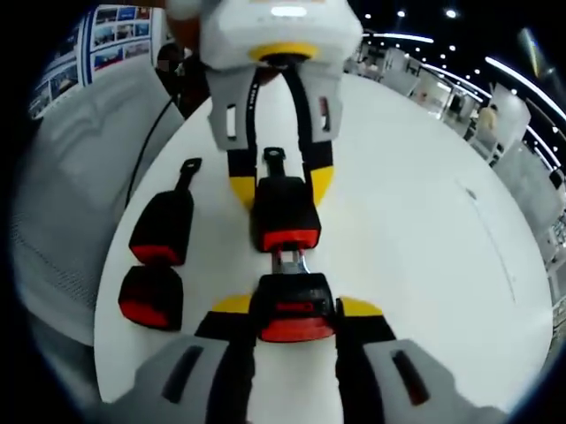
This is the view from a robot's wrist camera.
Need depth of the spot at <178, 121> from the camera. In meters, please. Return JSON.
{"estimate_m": 0.317}
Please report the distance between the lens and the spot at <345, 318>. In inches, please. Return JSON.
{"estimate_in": 3.2}
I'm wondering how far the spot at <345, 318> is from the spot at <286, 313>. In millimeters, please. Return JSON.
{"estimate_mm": 36}
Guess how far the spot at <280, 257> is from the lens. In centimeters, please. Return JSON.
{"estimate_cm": 14.7}
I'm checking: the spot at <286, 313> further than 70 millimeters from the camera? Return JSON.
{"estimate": true}
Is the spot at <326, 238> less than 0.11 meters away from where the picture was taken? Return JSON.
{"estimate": false}
